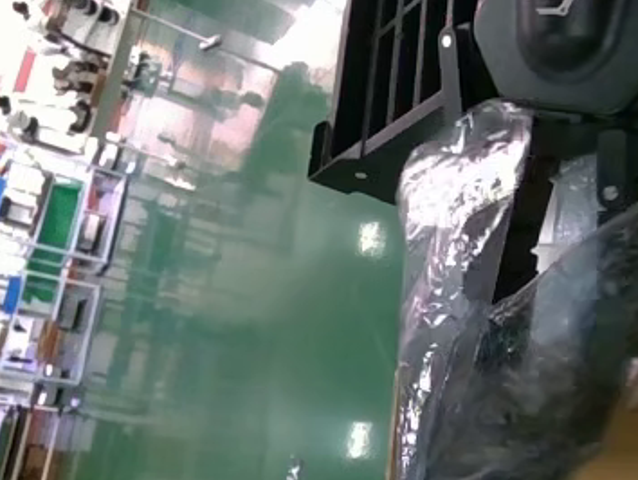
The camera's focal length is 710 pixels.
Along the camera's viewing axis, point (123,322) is 5852 mm out.
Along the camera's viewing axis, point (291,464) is 2693 mm out.
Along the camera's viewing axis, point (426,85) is 617 mm out.
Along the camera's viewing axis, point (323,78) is 3432 mm out.
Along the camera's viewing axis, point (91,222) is 6771 mm out.
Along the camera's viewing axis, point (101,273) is 6761 mm out.
